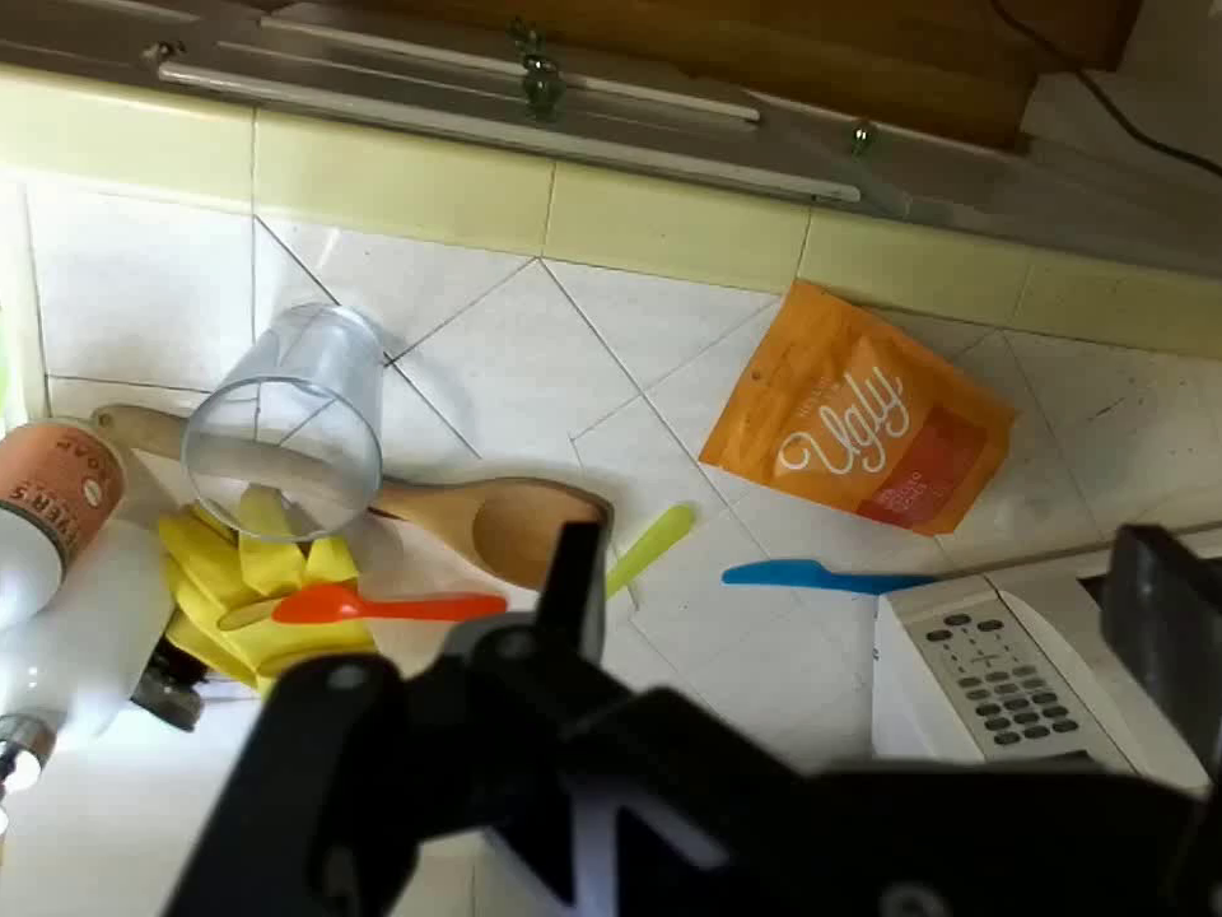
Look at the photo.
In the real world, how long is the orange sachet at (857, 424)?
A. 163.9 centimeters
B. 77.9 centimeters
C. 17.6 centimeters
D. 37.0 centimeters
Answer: C.
